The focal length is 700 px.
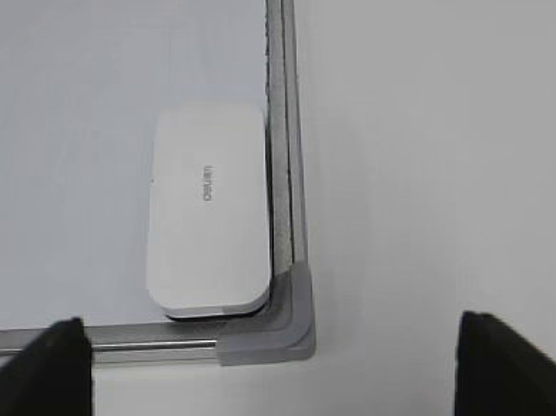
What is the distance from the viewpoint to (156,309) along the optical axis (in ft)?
1.169

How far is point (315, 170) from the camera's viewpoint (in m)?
0.410

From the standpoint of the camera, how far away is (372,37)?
0.471m

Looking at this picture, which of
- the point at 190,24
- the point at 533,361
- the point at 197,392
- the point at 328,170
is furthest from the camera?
the point at 190,24

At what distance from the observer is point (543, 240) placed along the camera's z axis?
0.373 metres

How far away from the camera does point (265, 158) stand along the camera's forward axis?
1.280 feet

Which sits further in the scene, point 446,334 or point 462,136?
point 462,136

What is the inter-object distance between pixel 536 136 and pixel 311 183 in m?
0.136

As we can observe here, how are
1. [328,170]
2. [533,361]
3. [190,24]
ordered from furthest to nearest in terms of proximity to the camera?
[190,24] → [328,170] → [533,361]

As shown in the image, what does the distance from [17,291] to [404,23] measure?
0.984 feet

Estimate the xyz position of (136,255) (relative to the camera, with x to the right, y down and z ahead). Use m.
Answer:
(-0.076, 0.026, 0.376)

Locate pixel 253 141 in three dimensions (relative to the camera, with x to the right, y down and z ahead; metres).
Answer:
(-0.014, -0.036, 0.384)

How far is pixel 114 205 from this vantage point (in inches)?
15.60

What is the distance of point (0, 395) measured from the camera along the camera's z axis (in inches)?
3.58

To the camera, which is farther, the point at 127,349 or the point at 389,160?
the point at 389,160

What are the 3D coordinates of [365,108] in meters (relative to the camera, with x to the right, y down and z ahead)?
(0.054, -0.061, 0.435)

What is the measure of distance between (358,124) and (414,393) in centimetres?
17.1

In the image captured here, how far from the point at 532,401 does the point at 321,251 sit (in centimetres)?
28.8

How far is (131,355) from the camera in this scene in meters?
0.343

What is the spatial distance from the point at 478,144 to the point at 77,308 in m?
0.244

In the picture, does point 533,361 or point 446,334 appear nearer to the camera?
point 533,361

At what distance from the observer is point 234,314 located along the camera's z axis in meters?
0.332

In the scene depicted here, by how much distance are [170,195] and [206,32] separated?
16.2 centimetres
